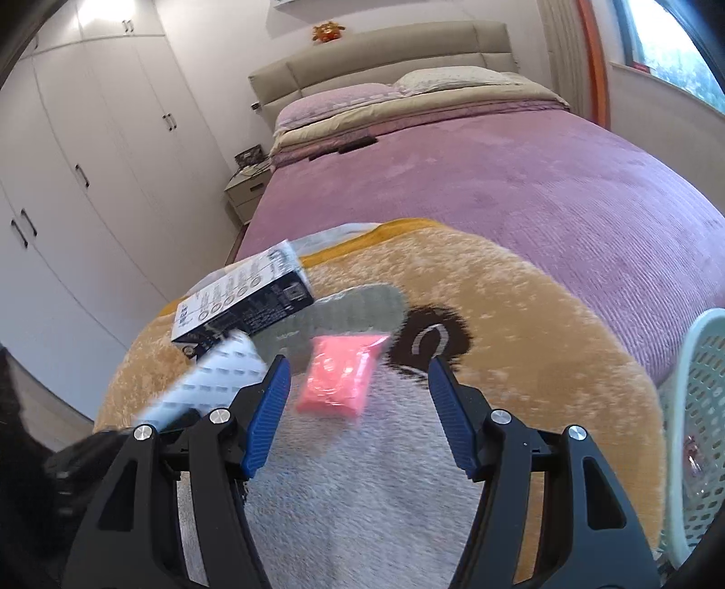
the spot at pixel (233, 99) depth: 157 centimeters
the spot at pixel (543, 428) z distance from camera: 12 centimeters
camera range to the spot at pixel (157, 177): 115 centimeters
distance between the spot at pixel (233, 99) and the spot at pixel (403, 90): 133 centimeters
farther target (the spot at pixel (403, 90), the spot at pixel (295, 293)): the spot at pixel (403, 90)
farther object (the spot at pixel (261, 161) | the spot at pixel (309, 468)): the spot at pixel (261, 161)
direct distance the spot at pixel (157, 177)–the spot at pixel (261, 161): 93 centimeters
